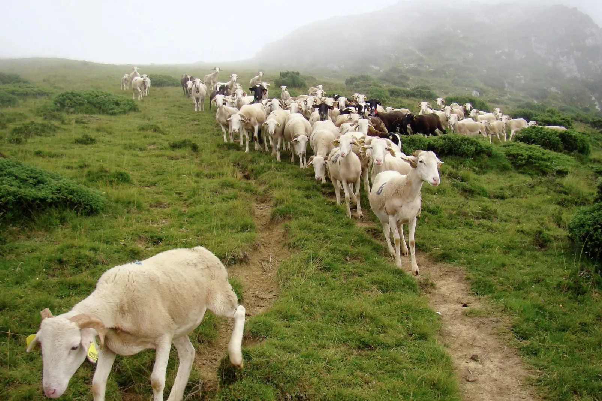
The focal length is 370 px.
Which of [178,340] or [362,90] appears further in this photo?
[362,90]

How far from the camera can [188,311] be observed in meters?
3.71

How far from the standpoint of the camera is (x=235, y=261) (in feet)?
21.6

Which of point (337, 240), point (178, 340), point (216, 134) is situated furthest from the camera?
point (216, 134)

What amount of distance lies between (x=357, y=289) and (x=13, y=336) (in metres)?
4.65

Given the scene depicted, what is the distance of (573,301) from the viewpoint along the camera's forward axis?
5.82 m

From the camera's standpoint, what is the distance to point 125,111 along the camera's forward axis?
1880 cm

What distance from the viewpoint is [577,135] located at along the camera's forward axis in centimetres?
1678

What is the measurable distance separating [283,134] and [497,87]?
60666 mm

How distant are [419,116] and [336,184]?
28.6 ft

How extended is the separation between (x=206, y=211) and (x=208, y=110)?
592 inches

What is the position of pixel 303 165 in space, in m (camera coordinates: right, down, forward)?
(0.10, -1.18, 12.45)

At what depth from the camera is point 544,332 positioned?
5.23 meters

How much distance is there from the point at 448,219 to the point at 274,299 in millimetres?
5229

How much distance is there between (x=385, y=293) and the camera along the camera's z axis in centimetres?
608

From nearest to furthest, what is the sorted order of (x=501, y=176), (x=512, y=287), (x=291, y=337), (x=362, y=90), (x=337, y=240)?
(x=291, y=337) → (x=512, y=287) → (x=337, y=240) → (x=501, y=176) → (x=362, y=90)

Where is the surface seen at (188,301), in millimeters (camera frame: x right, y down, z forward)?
(-1137, 1020, 3709)

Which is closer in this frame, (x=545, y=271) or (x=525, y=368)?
(x=525, y=368)

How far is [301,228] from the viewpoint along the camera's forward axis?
7.95 metres

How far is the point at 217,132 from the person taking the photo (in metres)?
16.6

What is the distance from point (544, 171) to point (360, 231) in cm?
914

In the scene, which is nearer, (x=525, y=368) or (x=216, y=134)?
(x=525, y=368)

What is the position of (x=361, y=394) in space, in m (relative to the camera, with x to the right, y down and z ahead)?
(0.67, 2.12, 4.02)
